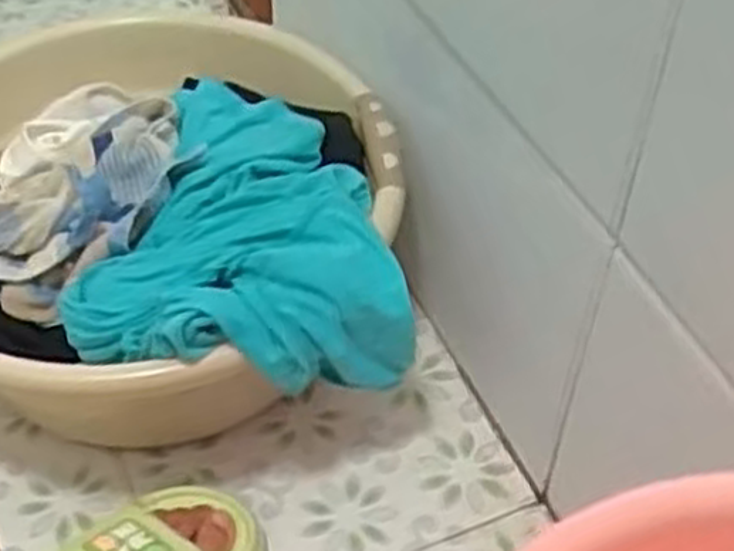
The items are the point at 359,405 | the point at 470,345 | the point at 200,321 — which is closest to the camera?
the point at 200,321

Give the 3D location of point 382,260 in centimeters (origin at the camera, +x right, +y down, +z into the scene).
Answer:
(1.1, -1.0, 73.6)

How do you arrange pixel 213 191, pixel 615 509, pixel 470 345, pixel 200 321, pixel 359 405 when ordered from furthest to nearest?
pixel 470 345 → pixel 359 405 → pixel 213 191 → pixel 200 321 → pixel 615 509

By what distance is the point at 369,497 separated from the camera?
0.837 m

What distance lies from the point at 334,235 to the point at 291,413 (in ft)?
0.690

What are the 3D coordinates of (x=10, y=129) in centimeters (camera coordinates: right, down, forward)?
(-31.9, -13.0, 94.1)

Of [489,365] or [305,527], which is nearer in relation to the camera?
[305,527]

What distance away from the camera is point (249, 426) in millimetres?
875

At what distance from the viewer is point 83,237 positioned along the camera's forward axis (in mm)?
806

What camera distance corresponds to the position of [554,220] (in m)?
0.927

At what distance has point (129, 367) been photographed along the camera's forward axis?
0.710 meters

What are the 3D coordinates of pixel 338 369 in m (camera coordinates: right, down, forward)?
(-0.020, 0.067, 0.744)

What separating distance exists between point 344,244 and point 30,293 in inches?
10.93

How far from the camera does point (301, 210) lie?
771 millimetres

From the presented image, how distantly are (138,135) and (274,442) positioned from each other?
0.915ft

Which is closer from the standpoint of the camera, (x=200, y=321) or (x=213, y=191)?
(x=200, y=321)

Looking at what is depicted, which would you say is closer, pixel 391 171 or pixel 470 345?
pixel 391 171

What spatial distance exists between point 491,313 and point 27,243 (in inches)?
16.56

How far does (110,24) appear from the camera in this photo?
0.958 m

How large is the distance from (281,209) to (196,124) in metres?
0.147

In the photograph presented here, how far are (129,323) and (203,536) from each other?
16.9 centimetres

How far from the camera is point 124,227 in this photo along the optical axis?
790 mm

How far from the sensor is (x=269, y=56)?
92.8 cm
